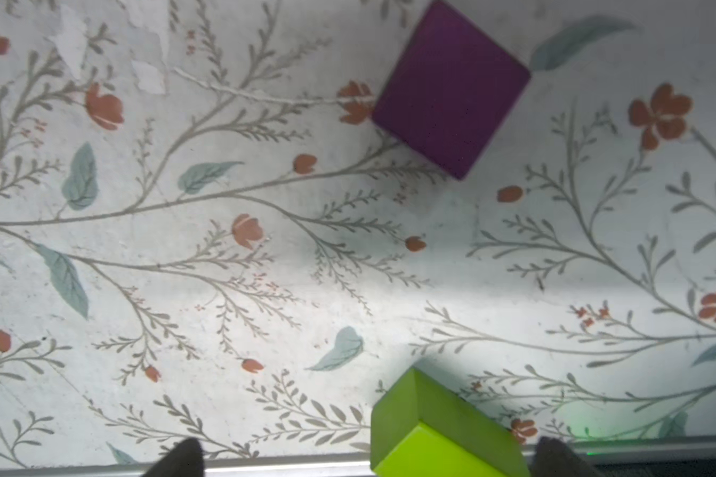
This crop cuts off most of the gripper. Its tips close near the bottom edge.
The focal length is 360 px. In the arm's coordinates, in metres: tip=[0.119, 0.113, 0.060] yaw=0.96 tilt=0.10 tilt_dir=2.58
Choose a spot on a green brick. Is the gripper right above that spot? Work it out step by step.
Green brick: pixel (450, 457)
Going straight down, the gripper lands at: (379, 334)
Offset right in the picture ≈ 0.027 m
Offset up in the picture ≈ -0.031 m
Picture right, in the arm's axes = (cos(yaw), sin(yaw)) = (cos(0.96), sin(0.96)) = (0.574, 0.819)
Picture up, in the arm's axes = (-sin(yaw), cos(yaw)) = (-0.819, 0.574)
Move = offset right × picture right + offset up × picture up = 0.027 × (0.574, 0.819) + (-0.031) × (-0.819, 0.574) = (0.041, 0.004) m
Target = tip + move = (0.119, 0.113) + (0.041, 0.004) = (0.160, 0.117) m
Length of the move = √(0.041² + 0.004²) = 0.041 m
Lined up (within 0.02 m)? 0.041 ≥ 0.02, so no
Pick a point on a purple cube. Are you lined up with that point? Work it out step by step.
Purple cube: pixel (450, 88)
Going straight down, the gripper lands at: (379, 334)
Offset right in the picture ≈ 0.017 m
Offset up in the picture ≈ 0.085 m
Picture right, in the arm's axes = (cos(yaw), sin(yaw)) = (cos(0.96), sin(0.96)) = (0.574, 0.819)
Picture up, in the arm's axes = (-sin(yaw), cos(yaw)) = (-0.819, 0.574)
Move = offset right × picture right + offset up × picture up = 0.017 × (0.574, 0.819) + 0.085 × (-0.819, 0.574) = (-0.060, 0.063) m
Target = tip + move = (0.119, 0.113) + (-0.060, 0.063) = (0.059, 0.176) m
Length of the move = √((-0.060)² + 0.063²) = 0.087 m
Lined up (within 0.02 m)? 0.087 ≥ 0.02, so no
